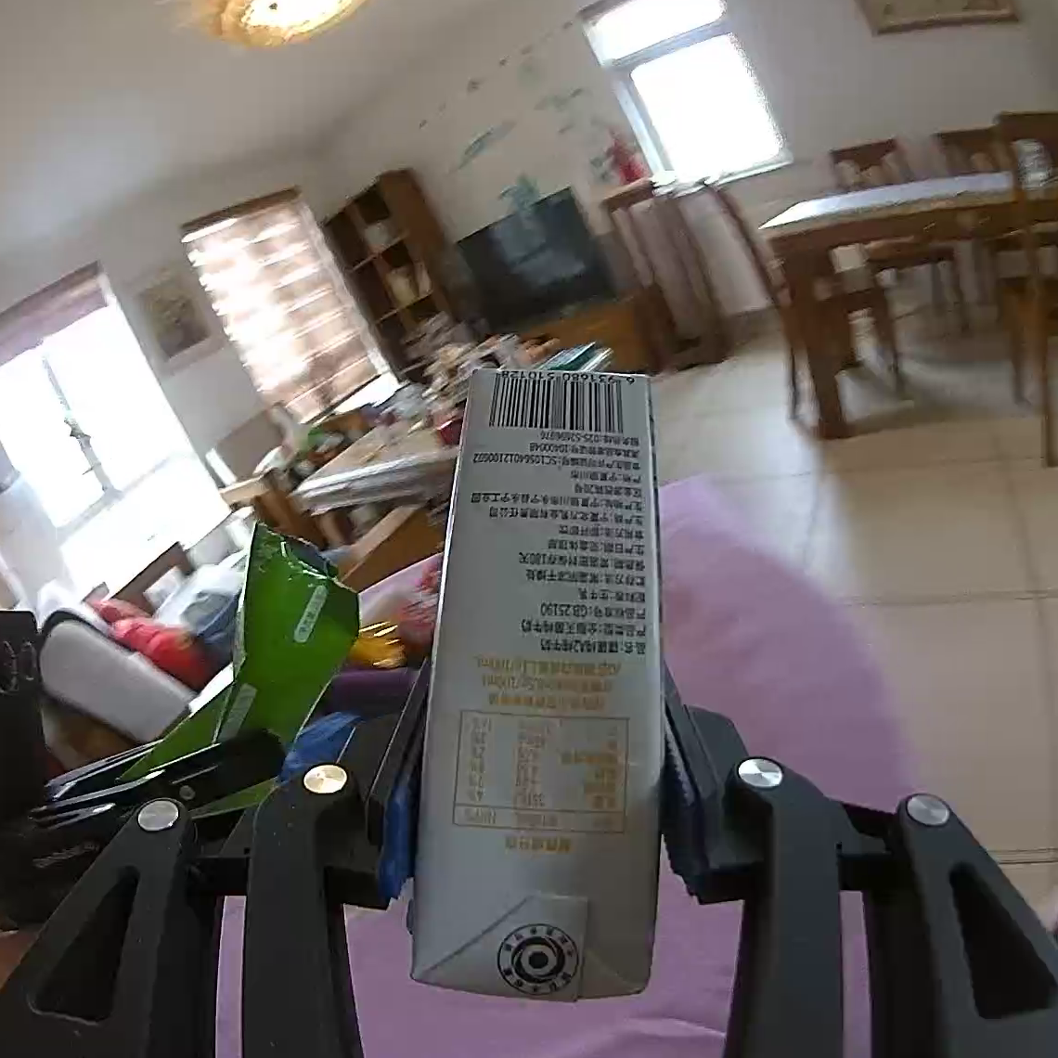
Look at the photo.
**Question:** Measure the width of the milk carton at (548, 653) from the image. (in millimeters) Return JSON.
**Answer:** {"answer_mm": 38}

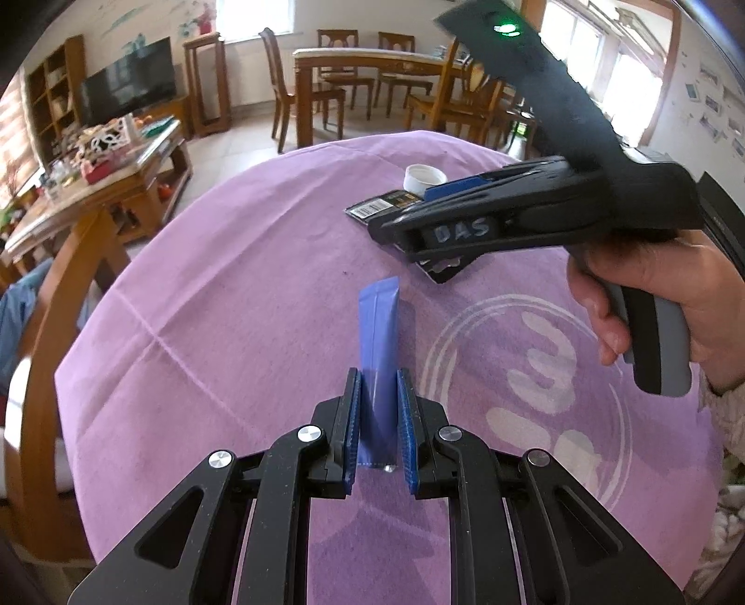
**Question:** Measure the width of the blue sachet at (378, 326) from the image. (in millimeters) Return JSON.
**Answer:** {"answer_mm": 16}

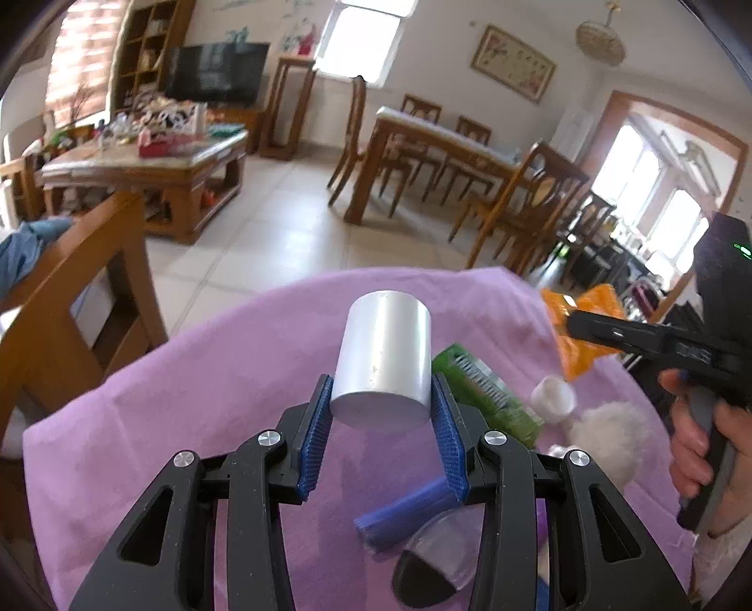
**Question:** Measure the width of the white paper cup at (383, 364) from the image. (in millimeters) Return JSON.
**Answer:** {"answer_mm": 39}

